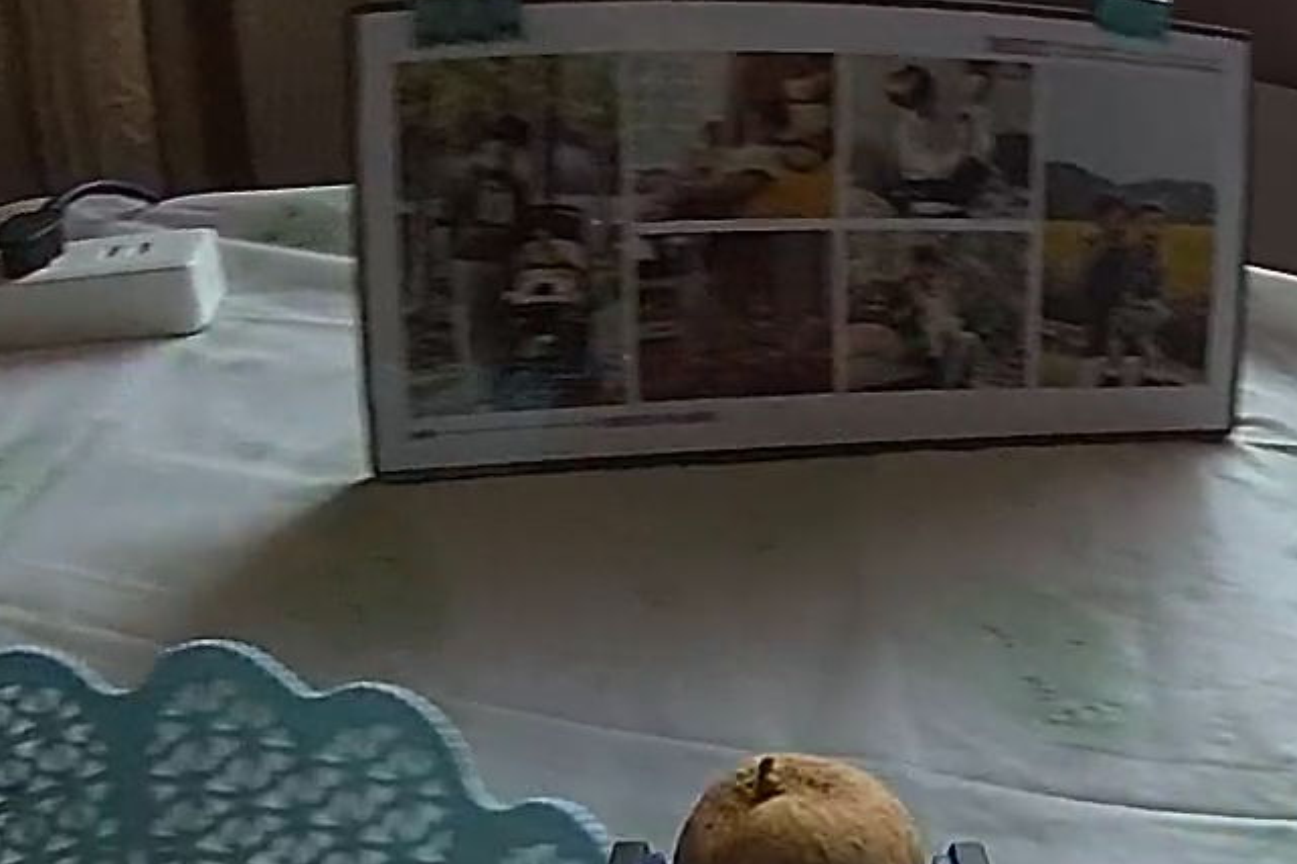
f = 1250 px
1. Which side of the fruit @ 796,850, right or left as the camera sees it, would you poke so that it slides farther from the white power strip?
left
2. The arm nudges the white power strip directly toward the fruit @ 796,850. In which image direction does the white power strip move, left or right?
right
